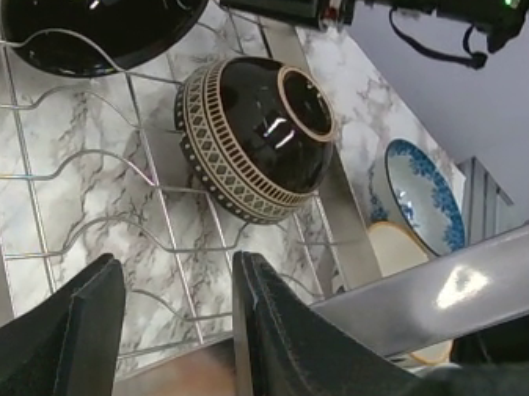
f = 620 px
closer to camera: the rack or the dark brown patterned bowl? Format: JSON Answer: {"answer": "rack"}
Width of the dark brown patterned bowl greater than 1.9 in? Format: JSON Answer: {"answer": true}
